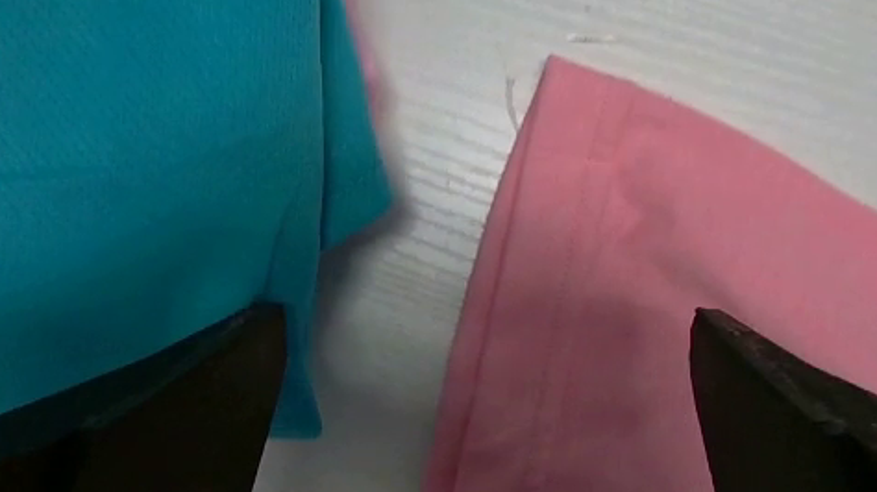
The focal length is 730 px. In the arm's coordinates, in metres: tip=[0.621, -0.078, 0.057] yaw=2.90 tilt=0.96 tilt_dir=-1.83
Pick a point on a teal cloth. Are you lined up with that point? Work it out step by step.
Teal cloth: pixel (119, 69)
Spot straight below the gripper: (486, 317)
Gap right in the image ≈ -0.065 m
Gap up in the image ≈ 0.047 m
Image right, in the arm's axes = (cos(yaw), sin(yaw)) = (cos(2.90), sin(2.90)) = (-0.971, 0.239)
Image up, in the arm's axes = (-sin(yaw), cos(yaw)) = (-0.239, -0.971)
Move = gap right × image right + gap up × image up = -0.065 × (-0.971, 0.239) + 0.047 × (-0.239, -0.971) = (0.052, -0.061) m
Target = tip + move = (0.621, -0.078) + (0.052, -0.061) = (0.673, -0.139) m
Distance to move = √(0.052² + (-0.061)²) = 0.080 m
Lined up (within 0.02 m)? 0.080 ≥ 0.02, so no
